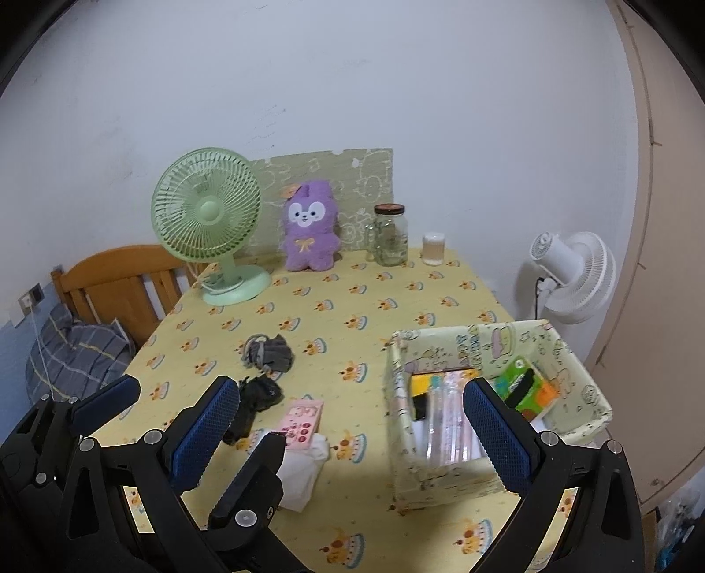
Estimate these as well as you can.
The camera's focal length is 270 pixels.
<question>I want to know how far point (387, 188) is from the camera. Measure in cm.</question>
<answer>65.8 cm.</answer>
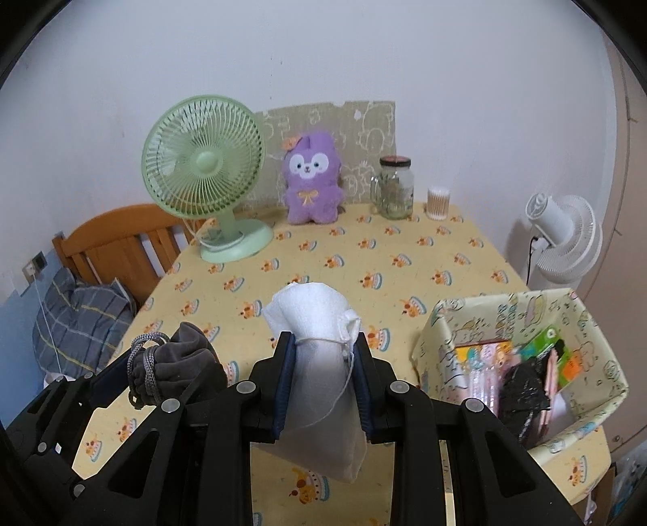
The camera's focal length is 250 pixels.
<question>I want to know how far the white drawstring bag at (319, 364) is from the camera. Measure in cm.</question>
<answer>9.7 cm.</answer>
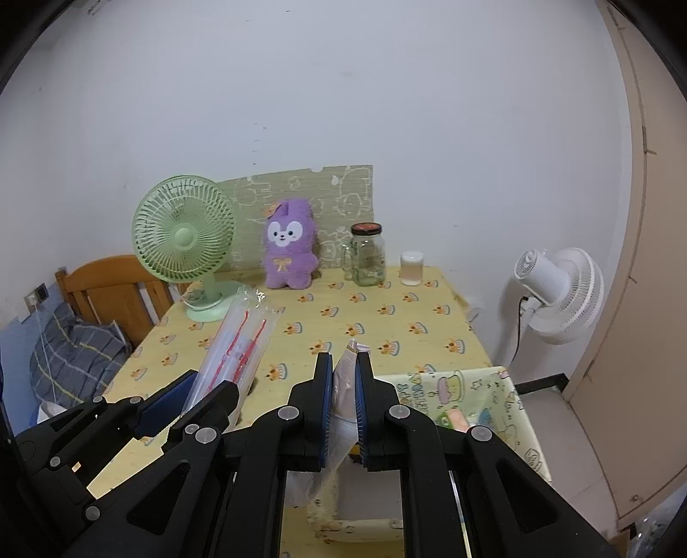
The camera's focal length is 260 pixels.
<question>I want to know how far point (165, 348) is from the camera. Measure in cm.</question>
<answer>45.8 cm.</answer>
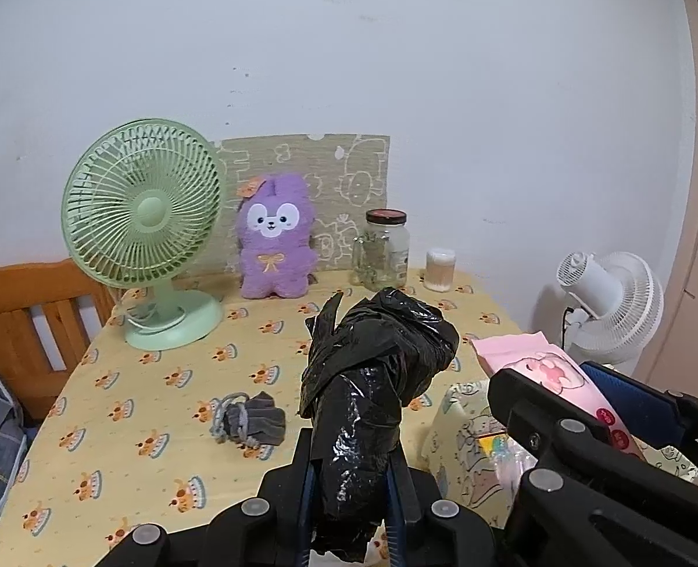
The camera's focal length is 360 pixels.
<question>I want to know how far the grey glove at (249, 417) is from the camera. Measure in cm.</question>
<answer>31.0 cm.</answer>
